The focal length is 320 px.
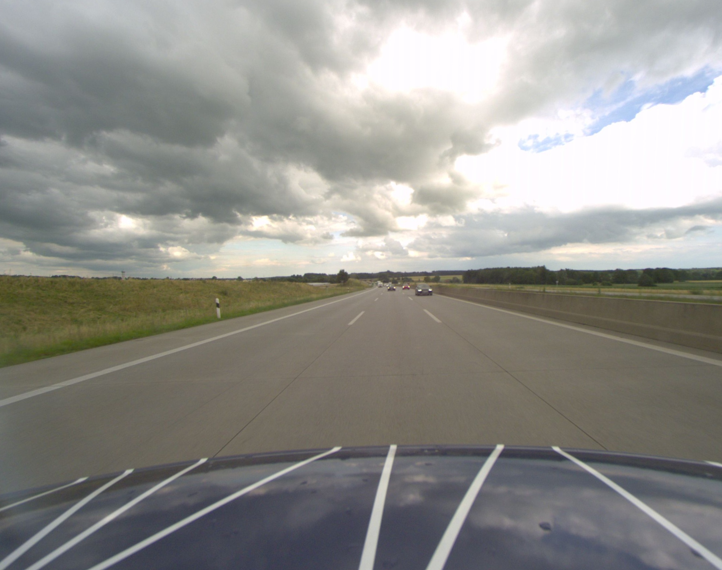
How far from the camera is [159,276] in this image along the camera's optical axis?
47.2 metres

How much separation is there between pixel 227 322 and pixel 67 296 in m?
24.1

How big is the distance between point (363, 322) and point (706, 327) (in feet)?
34.3

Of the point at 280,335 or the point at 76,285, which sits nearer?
the point at 280,335

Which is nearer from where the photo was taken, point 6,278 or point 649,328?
point 649,328

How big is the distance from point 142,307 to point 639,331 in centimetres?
4009

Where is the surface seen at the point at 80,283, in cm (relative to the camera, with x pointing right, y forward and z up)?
(-2760, 3476, 9)

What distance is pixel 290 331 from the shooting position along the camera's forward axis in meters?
12.0

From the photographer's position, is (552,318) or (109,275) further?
(109,275)

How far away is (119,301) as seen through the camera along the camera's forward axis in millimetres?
34629

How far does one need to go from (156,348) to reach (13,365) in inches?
105

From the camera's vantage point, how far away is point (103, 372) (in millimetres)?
7258

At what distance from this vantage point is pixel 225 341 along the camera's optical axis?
34.7ft

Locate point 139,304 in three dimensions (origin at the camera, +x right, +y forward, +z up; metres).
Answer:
(-22.48, 35.30, -2.00)

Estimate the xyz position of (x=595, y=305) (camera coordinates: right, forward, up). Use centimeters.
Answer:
(735, 909, -64)

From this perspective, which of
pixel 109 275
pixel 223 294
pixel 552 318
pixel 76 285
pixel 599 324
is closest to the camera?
pixel 599 324

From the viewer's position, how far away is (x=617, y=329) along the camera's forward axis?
7946mm

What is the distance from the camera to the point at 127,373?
276 inches

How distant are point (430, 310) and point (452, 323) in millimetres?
6069

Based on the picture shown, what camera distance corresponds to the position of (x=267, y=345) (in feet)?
30.8

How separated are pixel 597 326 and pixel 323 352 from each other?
26.6 ft

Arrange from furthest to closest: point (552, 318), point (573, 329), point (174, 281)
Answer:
1. point (174, 281)
2. point (552, 318)
3. point (573, 329)

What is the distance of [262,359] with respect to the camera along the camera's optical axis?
25.2 feet
